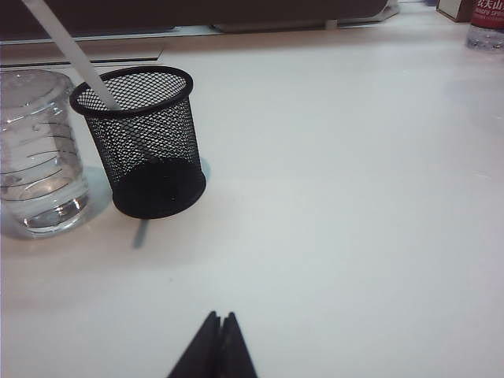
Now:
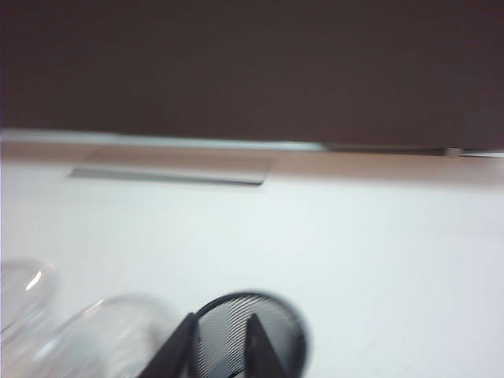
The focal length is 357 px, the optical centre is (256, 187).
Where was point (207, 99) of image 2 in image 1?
out of view
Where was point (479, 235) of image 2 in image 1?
[347, 71]
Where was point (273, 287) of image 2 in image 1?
hidden
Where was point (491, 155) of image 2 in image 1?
[362, 27]
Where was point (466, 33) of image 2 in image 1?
out of view
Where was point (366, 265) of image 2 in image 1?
[255, 97]
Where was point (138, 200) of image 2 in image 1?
hidden
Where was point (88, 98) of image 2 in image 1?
out of view
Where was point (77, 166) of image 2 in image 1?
out of view
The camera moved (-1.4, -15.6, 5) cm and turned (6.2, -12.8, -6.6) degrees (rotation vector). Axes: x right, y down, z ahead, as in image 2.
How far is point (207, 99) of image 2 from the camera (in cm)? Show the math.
Same point in image 1: out of view, so can't triangulate
Depth ≈ 68.1 cm
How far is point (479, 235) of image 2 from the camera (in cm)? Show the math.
Same point in image 1: (347, 71)
Lens distortion: small
With the camera's turn undone = (347, 71) rotated by (-6.2, 12.8, 6.6) degrees = (446, 121)
Parallax in y = 121 - 235 = -114 px
Pixels from centre = 121 - 187 = -66 px
Depth = (focal length × move down - pixels from centre × move ahead) / parallax = (357 × (-15.6) - (-66) × 5) / (-114) = (-5569.2 - (-330)) / (-114) = -5239.2 / (-114) = 46.0 cm
